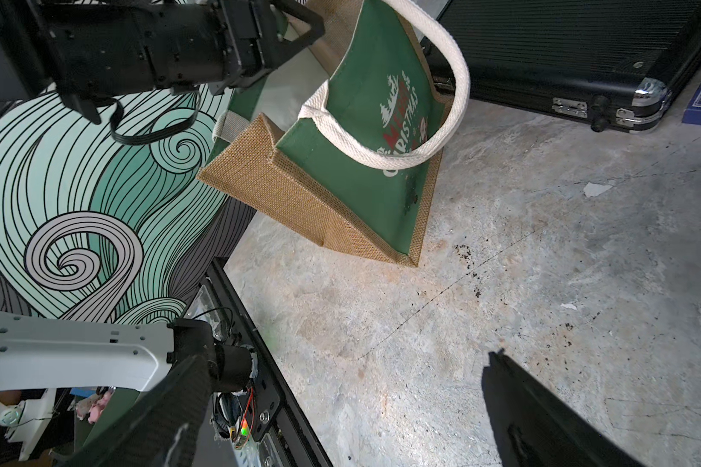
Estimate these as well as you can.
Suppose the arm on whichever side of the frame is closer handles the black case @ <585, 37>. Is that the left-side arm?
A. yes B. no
B.
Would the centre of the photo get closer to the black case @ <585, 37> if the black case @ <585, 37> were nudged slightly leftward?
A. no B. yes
B.
